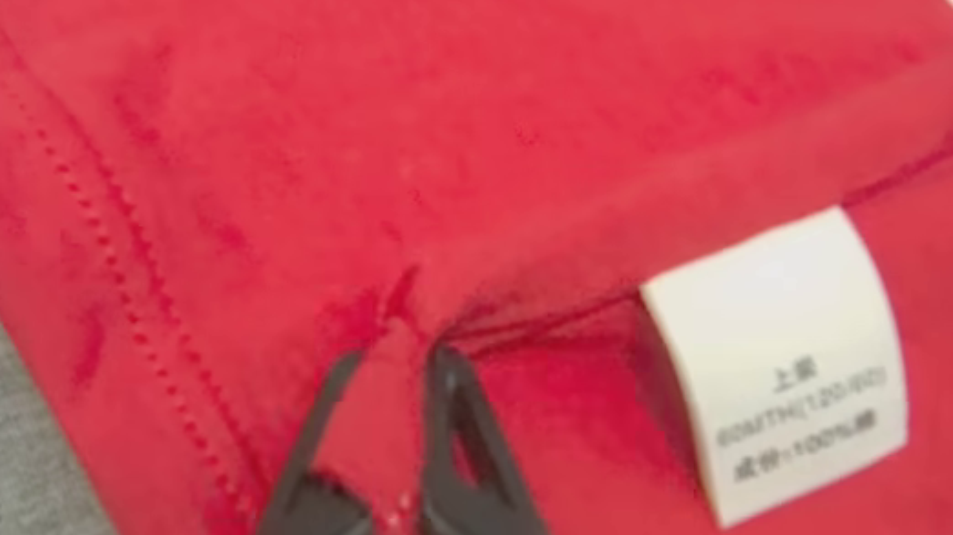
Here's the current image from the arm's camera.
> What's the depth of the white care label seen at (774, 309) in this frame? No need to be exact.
10 cm
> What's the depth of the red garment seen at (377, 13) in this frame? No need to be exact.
12 cm
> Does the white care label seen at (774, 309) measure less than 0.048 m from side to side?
yes
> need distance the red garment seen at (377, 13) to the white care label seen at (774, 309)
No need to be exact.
6 cm
